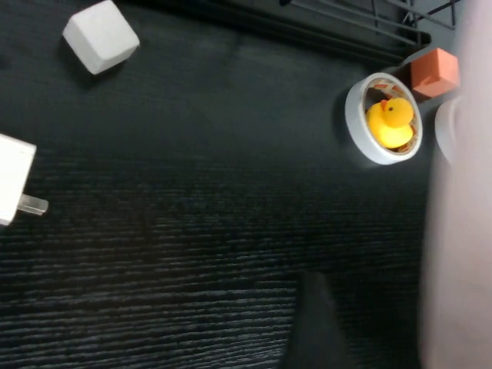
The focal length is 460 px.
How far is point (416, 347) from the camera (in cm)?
44.4
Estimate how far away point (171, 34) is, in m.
0.383
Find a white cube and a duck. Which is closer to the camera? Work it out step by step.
White cube: pixel (101, 35), depth: about 31.9 cm
Duck: pixel (390, 122), depth: about 46.3 cm
Comparison: 31.9 < 46.3
Closer: white cube
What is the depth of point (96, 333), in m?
0.296
